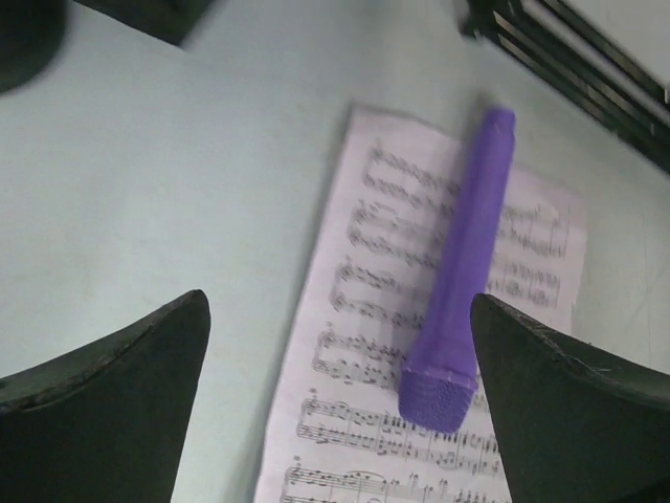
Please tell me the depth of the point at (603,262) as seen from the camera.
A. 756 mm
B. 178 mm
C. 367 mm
C.
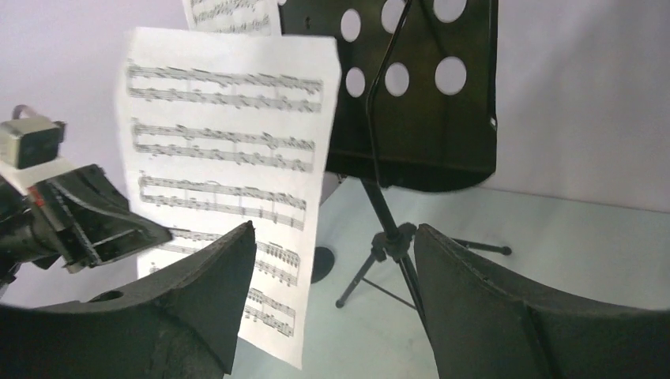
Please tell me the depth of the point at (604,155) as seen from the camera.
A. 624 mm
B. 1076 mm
A.
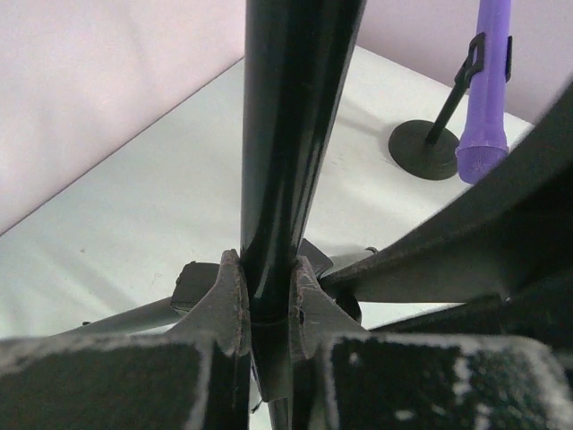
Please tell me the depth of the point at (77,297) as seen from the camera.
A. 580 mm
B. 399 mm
B.
